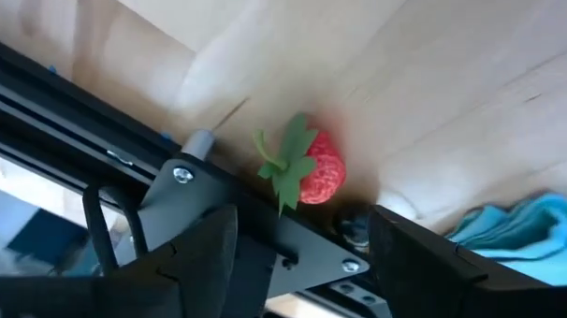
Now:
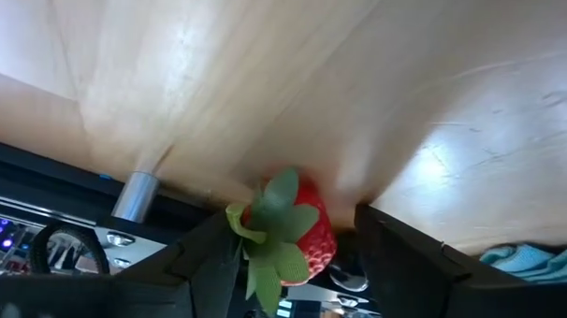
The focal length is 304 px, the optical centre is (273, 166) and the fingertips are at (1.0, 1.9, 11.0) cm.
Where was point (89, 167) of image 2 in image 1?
[157, 125]
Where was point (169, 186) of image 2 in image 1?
[220, 148]
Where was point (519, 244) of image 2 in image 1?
[485, 206]
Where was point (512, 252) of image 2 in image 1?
[479, 213]
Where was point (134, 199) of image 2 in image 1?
[195, 149]
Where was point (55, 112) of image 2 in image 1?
[170, 62]
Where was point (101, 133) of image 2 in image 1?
[194, 85]
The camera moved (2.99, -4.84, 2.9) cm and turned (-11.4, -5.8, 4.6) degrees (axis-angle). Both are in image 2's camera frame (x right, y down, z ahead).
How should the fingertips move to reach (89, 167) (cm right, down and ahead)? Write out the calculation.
Match in image 1: (157, 125)
Lens distortion: small
With the camera's turn undone = (157, 125) rotated by (11.4, 5.8, -4.6) degrees = (181, 72)
Shift in y = 72 - 167 = -95 px
Pixels from centre = 72 - 166 = -94 px
Depth = (focal length * move down - pixels from centre * move ahead) / shift = (304 * (-4.84) - (-94) * 2.9) / (-95) = (-1471.36 - (-272.6)) / (-95) = -1198.76 / (-95) = 12.6 cm
Right of the camera = (x - centre x) * depth / focal length = (89 - 273) * 12.6 / 304 = -7.6 cm
Down from the camera = (y - centre y) * depth / focal length = (167 - 166) * 12.6 / 304 = 0.0 cm
Offset = (right, down, depth) - fingertips = (-7.6, 0.0, 12.6) - (1.0, 1.9, 11.0) = (-8.6, -1.9, 1.6) cm
If I closed now, would that point be between the fingertips? no
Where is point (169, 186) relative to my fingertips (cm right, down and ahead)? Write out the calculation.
Match in image 1: (220, 148)
Lens distortion: small
With the camera's turn undone = (220, 148) rotated by (11.4, 5.8, -4.6) degrees = (246, 90)
Shift in y = 90 - 186 = -96 px
Pixels from centre = 90 - 166 = -76 px
Depth = (focal length * move down - pixels from centre * move ahead) / shift = (304 * (-4.84) - (-76) * 2.9) / (-96) = (-1471.36 - (-220.4)) / (-96) = -1250.96 / (-96) = 13.0 cm
Right of the camera = (x - centre x) * depth / focal length = (169 - 273) * 13.0 / 304 = -4.4 cm
Down from the camera = (y - centre y) * depth / focal length = (186 - 166) * 13.0 / 304 = 0.9 cm
Offset = (right, down, depth) - fingertips = (-4.4, 0.9, 13.0) - (1.0, 1.9, 11.0) = (-5.4, -1.0, 2.0) cm
If I closed now, would that point be between the fingertips? no
